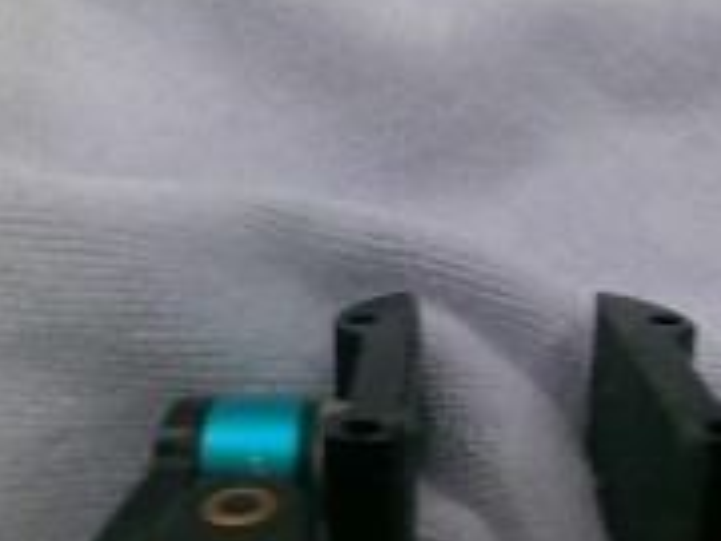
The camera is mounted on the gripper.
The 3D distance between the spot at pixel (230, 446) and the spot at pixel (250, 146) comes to 5.7 cm.
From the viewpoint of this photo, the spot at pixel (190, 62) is 13.6 cm away.
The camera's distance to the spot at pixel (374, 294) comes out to 10.5 cm.
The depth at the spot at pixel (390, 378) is 8.0 cm.
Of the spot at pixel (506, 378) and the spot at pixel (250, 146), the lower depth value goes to the spot at pixel (506, 378).
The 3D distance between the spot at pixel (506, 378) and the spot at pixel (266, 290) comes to 3.0 cm.
